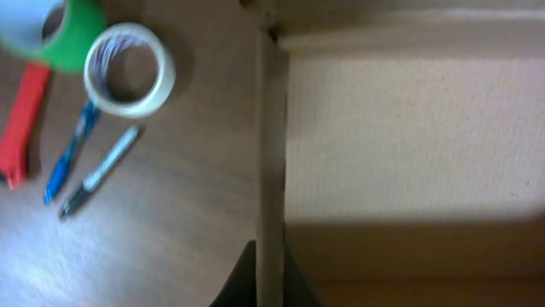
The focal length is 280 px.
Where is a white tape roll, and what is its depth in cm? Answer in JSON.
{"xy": [125, 35], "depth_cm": 29.7}
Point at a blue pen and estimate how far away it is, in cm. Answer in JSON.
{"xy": [89, 114], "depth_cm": 31.2}
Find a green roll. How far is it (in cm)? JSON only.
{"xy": [49, 28], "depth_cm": 32.5}
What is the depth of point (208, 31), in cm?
30.4
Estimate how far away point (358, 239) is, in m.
0.177
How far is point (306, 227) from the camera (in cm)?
17.3
